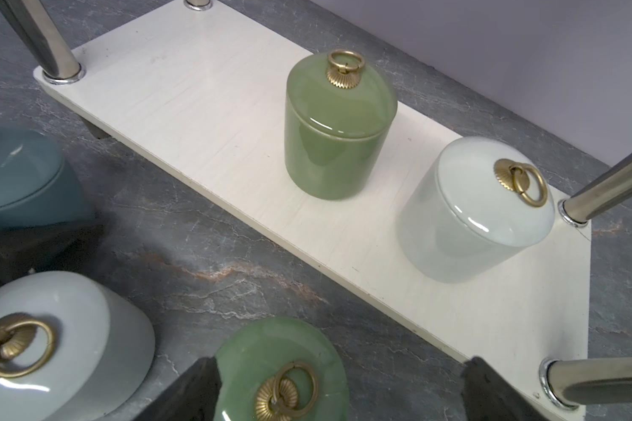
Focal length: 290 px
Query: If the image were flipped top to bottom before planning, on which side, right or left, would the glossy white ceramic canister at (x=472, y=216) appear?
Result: right
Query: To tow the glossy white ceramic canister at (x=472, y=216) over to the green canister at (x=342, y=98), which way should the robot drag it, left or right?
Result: left
